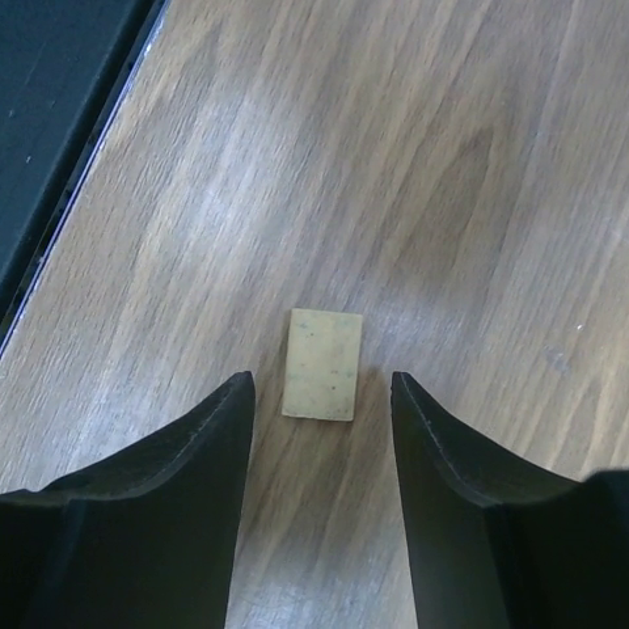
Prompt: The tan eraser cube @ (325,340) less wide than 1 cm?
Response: no

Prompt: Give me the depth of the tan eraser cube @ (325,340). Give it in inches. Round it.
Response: 6 in

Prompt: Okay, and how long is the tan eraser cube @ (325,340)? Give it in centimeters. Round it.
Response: 3 cm

